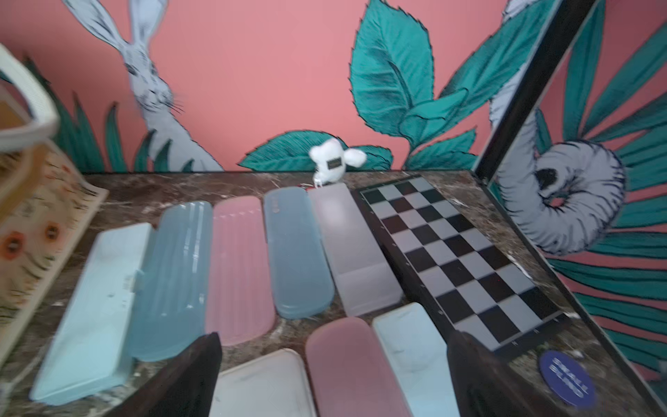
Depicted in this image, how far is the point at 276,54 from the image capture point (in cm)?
38.9

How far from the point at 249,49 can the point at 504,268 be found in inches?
19.13

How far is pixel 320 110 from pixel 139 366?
431mm

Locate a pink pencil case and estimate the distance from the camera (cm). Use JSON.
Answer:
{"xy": [347, 365], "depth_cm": 23.2}

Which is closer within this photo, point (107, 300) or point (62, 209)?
point (107, 300)

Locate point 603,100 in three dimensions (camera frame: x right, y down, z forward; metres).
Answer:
(0.382, -0.148, 0.326)

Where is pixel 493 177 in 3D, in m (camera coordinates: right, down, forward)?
(0.367, -0.077, 0.524)

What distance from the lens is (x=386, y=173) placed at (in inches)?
19.08

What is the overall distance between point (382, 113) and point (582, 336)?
416 mm

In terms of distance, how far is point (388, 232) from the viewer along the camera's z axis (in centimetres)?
33.5

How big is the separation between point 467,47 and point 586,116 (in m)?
0.201

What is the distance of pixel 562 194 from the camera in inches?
14.98

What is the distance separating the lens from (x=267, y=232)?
34.3 cm

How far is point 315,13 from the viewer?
0.357 metres

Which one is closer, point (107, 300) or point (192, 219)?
point (107, 300)

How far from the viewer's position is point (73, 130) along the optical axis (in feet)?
1.465

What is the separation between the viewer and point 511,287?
284 mm

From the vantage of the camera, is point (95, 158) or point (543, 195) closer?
point (543, 195)
